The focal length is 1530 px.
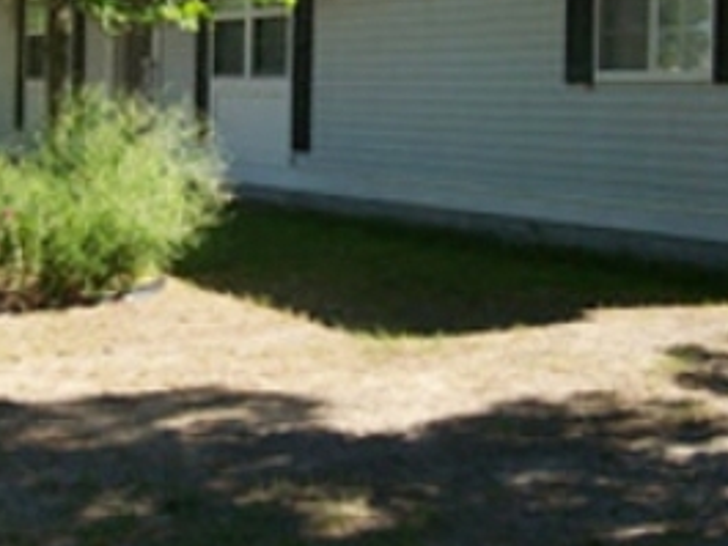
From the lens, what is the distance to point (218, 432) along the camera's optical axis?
6998 mm

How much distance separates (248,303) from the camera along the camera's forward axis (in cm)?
1044

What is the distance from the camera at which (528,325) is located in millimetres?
9412

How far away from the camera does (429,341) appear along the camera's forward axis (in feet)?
29.5

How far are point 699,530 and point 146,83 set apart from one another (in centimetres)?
1502

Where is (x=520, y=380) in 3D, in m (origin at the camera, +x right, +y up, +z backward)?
(0.79, -0.54, -7.98)

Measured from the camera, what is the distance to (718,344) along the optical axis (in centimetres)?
874

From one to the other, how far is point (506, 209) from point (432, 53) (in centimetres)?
188

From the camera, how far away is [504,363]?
8356 millimetres

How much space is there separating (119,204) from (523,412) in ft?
13.2

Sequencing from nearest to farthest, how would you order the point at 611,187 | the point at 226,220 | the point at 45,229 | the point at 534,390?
1. the point at 534,390
2. the point at 45,229
3. the point at 611,187
4. the point at 226,220

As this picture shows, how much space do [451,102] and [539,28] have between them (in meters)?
1.36

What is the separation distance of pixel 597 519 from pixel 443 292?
5.04 m

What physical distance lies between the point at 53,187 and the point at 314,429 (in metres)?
3.99

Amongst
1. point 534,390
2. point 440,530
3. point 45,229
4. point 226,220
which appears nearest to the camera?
point 440,530

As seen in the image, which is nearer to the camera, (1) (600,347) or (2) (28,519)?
(2) (28,519)

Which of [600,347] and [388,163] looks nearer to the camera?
[600,347]

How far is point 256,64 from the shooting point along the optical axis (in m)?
17.2

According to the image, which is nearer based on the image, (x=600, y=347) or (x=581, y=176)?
(x=600, y=347)

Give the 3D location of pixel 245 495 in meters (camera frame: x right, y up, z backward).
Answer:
(-0.46, -0.86, -5.98)

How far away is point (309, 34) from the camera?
1606cm

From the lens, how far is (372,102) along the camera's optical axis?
49.9 feet

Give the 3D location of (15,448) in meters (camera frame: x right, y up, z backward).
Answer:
(-1.53, -0.77, -6.70)
